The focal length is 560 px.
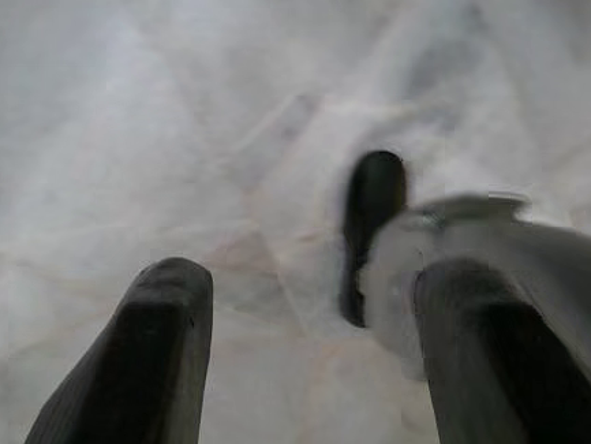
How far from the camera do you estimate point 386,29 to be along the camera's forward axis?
58.8 cm

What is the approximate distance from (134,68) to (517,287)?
1.814ft

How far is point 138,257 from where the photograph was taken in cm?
59.3

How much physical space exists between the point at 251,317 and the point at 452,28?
37.8cm

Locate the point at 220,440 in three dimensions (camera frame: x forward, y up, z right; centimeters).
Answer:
(61.7, -25.2, -8.7)

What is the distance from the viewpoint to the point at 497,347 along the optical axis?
0.070m

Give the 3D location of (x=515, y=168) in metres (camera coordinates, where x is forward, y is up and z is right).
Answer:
(0.613, 0.058, 0.240)

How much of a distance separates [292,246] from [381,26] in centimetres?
25.0

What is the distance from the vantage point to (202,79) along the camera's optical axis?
579 millimetres

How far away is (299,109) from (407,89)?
0.117 metres

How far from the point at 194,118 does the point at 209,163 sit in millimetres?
50

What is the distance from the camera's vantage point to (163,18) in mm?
570

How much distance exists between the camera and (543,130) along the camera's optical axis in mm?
612

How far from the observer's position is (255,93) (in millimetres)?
584

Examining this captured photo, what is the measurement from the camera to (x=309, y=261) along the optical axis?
23.76 inches

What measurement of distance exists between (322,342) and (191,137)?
0.267 metres

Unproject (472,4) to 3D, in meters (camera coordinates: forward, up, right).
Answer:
(0.593, 0.228, 0.186)

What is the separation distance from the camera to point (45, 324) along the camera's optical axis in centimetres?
59.5
